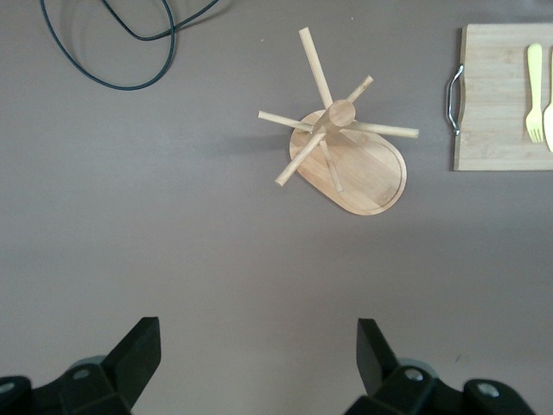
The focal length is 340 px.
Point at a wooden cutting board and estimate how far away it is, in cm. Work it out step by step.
Pixel: (492, 130)
Opposite edges: (503, 24), (503, 169)
Apparent size = 169 − 24 = 145 px
Actual size ≈ 23.7 cm
Distance = focal length × actual size / apparent size = 340 × 23.7 / 145 = 55.6 cm
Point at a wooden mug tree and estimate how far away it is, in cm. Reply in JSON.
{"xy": [346, 147], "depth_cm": 57.8}
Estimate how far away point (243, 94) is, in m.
0.575
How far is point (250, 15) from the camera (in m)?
0.559
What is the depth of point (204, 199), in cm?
59.9
